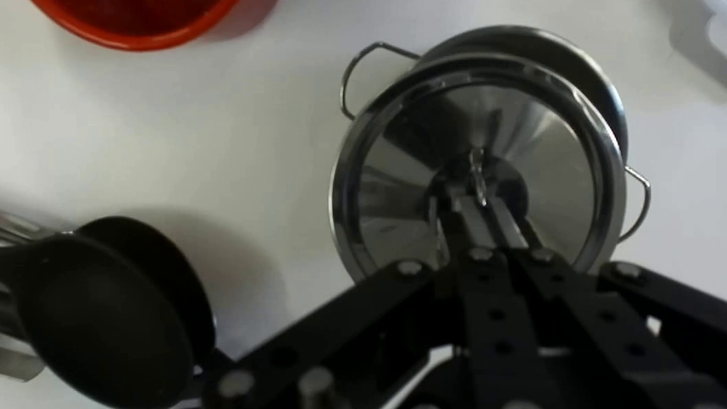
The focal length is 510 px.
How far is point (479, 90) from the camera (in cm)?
17.8
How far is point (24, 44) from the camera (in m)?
0.263
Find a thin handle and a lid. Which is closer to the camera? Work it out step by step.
Thin handle: pixel (377, 45), depth ~ 25.6 cm
Lid: pixel (478, 102), depth ~ 17.9 cm
Compare the depths: 17.9 < 25.6
Closer to the camera: lid
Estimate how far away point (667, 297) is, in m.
0.111
